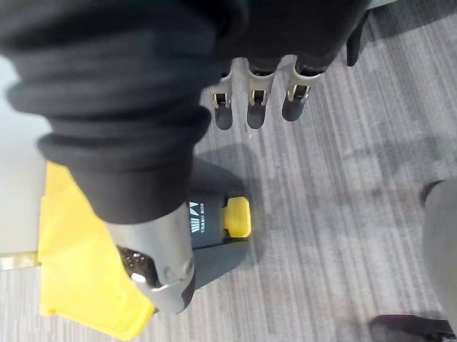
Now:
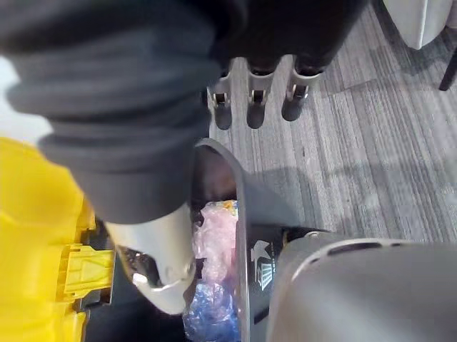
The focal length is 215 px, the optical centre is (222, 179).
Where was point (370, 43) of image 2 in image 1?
hidden
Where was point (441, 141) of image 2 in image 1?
[341, 120]
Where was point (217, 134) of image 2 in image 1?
hidden
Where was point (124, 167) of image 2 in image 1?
on the gripper
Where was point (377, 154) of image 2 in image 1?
[294, 133]
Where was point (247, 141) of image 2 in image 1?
hidden
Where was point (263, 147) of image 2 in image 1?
[212, 132]
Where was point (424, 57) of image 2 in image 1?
hidden
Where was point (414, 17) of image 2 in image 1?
hidden
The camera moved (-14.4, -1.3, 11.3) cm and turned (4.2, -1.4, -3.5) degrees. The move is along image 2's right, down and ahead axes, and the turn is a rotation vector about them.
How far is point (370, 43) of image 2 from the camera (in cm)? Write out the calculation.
Same point in image 1: hidden, so can't triangulate
Depth by eye ≈ 60.6 cm
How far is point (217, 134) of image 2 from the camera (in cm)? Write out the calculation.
Same point in image 1: hidden, so can't triangulate
Depth by eye ≈ 83.8 cm
